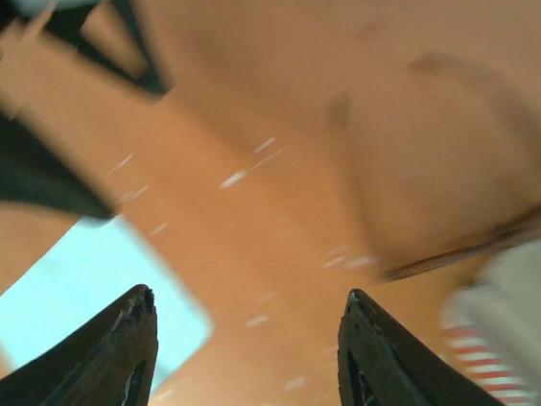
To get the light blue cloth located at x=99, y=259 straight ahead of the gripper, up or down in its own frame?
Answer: The gripper should go down.
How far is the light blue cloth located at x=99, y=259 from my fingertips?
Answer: Around 0.236 metres, I'd say.
